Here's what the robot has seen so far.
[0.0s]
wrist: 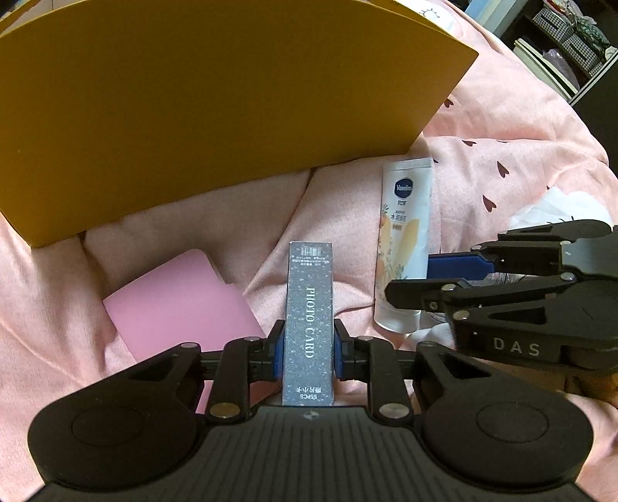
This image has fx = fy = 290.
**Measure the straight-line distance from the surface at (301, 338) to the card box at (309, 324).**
about 0.8 cm

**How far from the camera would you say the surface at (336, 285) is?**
about 19.4 cm

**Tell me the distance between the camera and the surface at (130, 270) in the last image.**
about 15.1 cm

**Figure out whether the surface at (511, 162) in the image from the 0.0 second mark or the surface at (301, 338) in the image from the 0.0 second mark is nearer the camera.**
the surface at (301, 338) in the image from the 0.0 second mark

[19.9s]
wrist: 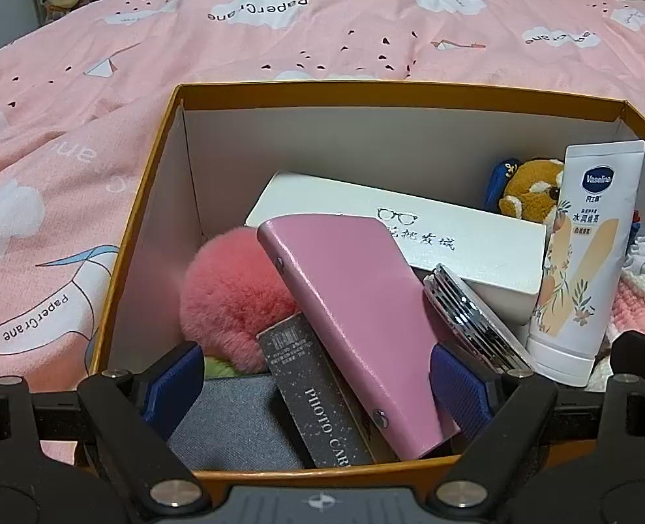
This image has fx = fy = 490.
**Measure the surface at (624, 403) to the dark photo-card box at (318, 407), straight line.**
about 11.6 cm

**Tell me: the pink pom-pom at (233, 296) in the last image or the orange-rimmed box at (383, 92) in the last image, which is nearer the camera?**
the pink pom-pom

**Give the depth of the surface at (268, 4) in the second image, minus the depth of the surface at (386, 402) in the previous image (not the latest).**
66.6 cm

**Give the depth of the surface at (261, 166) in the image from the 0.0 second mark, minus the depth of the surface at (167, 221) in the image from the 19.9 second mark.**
-6.3 cm

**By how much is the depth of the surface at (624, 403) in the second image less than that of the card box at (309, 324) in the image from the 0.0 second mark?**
5.4 cm

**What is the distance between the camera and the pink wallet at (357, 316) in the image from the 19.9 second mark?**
about 17.4 cm

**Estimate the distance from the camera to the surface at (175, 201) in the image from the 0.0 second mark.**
about 15.7 cm

